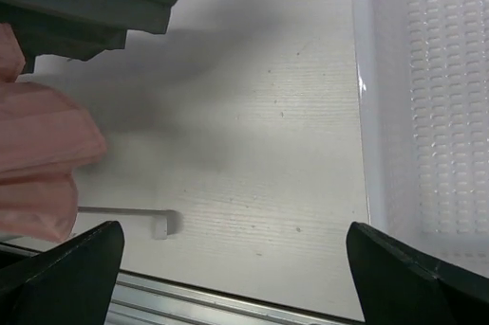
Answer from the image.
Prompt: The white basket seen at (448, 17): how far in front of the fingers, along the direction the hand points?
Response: 26 cm.

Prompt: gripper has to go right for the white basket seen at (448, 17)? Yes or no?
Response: Yes.

